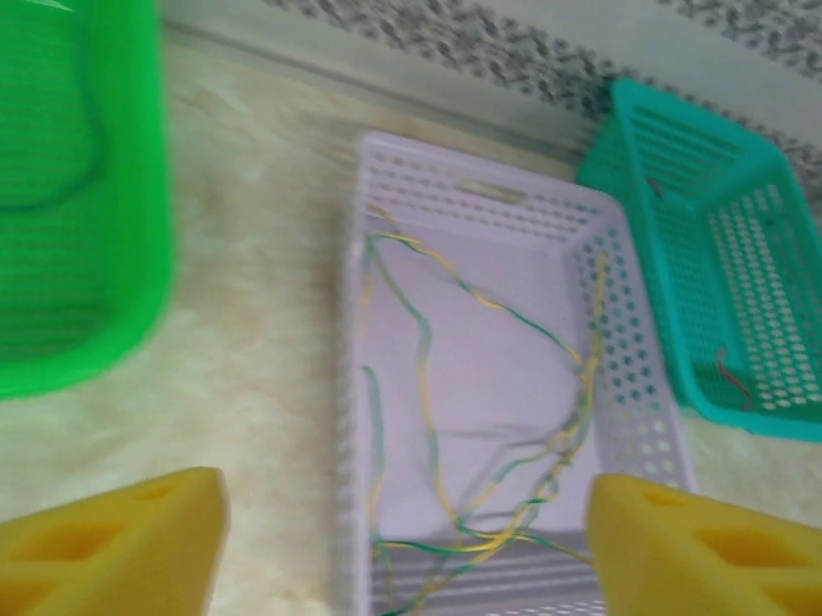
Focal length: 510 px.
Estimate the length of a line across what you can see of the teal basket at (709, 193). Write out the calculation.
Physical size ≈ 36.0 cm
Opposite edges: (643, 86), (808, 439)
Size in pixels = √((808 − 643)² + (439 − 86)²) = 390 px
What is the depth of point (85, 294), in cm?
32.5
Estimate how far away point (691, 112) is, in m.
0.534
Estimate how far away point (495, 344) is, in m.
0.439
